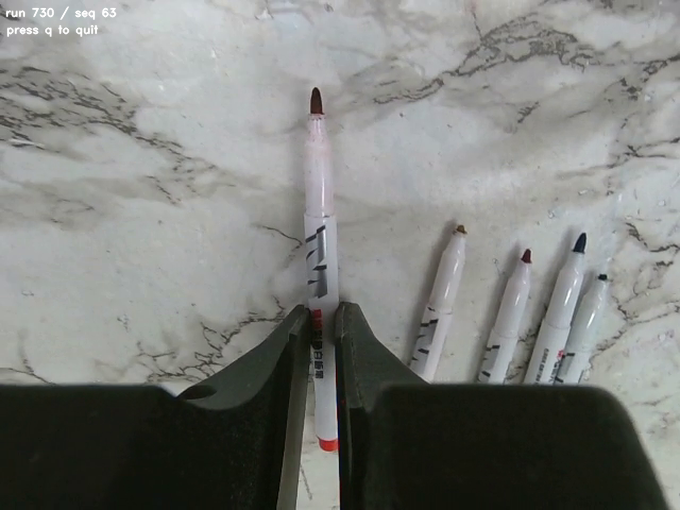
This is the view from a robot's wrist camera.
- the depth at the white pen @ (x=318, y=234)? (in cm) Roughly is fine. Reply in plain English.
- Along the camera's viewing axis, the white pen @ (x=318, y=234) is 13cm out.
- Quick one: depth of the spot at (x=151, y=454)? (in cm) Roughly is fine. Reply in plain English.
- The distance from the camera to the spot at (x=151, y=454) is 3cm.
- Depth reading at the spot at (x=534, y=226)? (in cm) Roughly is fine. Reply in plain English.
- The camera's distance to the spot at (x=534, y=226) comes out to 15cm.
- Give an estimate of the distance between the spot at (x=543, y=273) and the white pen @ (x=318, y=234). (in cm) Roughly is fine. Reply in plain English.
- The white pen @ (x=318, y=234) lies at a distance from the spot at (x=543, y=273) of about 9cm.
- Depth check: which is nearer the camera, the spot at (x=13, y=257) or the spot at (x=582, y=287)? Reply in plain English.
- For the spot at (x=13, y=257) versus the spot at (x=582, y=287), closer to the camera is the spot at (x=13, y=257).
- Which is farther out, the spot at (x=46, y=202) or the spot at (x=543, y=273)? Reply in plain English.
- Of the spot at (x=46, y=202) and the spot at (x=543, y=273), the one sitting further away is the spot at (x=543, y=273).
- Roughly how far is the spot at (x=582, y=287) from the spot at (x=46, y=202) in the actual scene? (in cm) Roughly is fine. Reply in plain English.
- Taking depth into account, the spot at (x=582, y=287) and the spot at (x=46, y=202) are 19cm apart.
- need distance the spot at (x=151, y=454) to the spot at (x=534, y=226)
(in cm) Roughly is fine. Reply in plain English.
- The estimated distance from the spot at (x=534, y=226) to the spot at (x=151, y=454) is 14cm.
